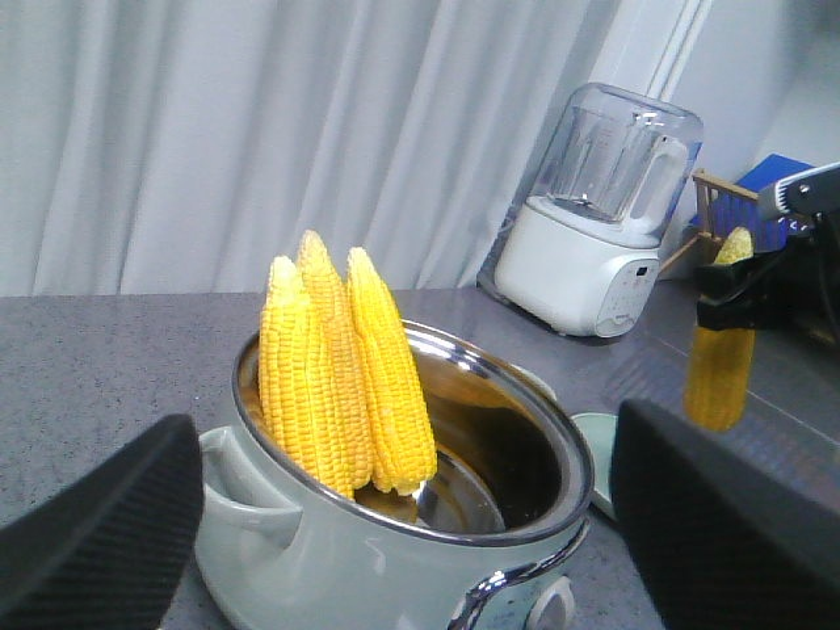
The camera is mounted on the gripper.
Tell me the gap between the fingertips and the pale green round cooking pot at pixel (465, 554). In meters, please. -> 0.220 m.
